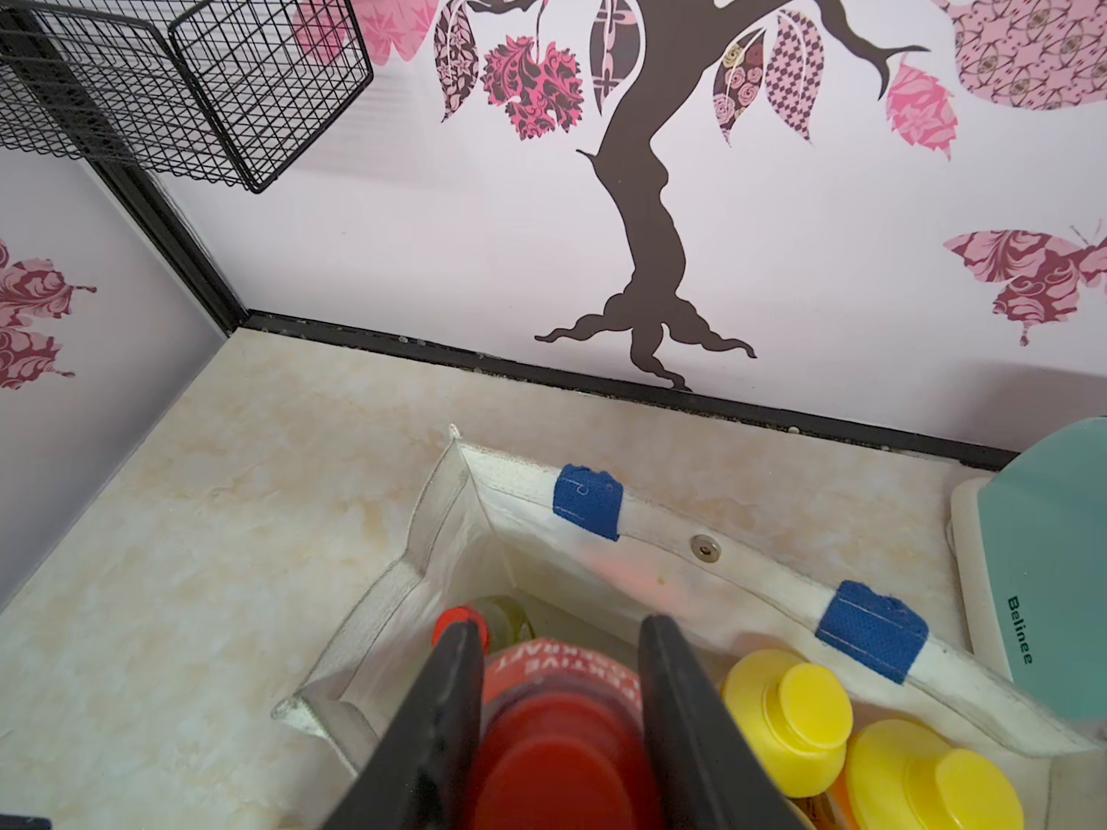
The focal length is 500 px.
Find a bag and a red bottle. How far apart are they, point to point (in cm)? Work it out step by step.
Bag: at (543, 535), depth ≈ 31.7 cm
Red bottle: at (562, 762), depth ≈ 7.0 cm
Difference in the image plane ≈ 5.1 cm
Depth difference = 31.7 − 7.0 = 24.7 cm
Total distance = √(difference in the image plane² + depth difference²) = √(5.1² + 24.7²) = 25.2 cm
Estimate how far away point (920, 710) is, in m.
0.23
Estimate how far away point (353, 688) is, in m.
0.24
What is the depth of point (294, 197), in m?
0.55
